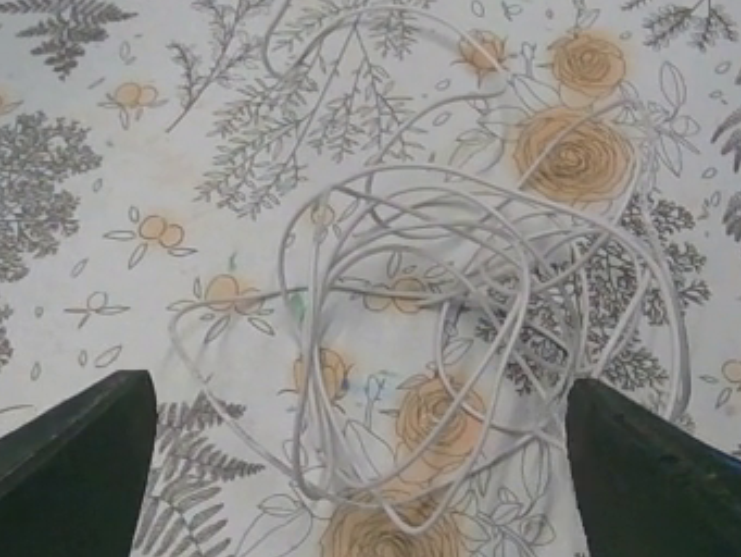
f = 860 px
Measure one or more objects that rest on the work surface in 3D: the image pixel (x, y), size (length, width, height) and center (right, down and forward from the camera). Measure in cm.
white cable: [503, 270]; [15.9, 15.8, 2.9]; [2.5, -0.6, 26.4] cm

